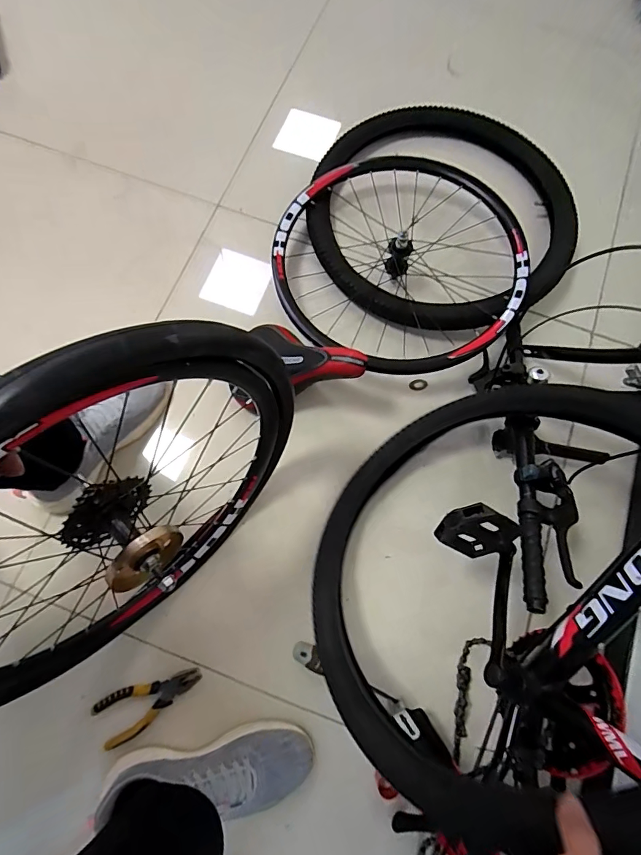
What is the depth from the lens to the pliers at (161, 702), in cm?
66.0
